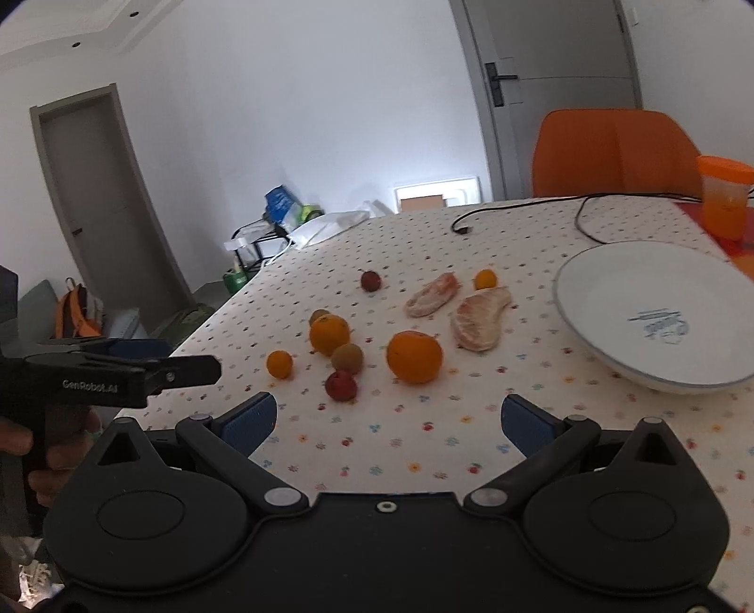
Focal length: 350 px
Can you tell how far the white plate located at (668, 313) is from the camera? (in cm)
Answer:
23.4 cm
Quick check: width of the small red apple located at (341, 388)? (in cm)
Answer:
2.4 cm
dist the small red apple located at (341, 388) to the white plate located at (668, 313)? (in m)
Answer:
0.287 m
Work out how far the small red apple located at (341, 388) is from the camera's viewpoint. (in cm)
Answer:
26.2 cm
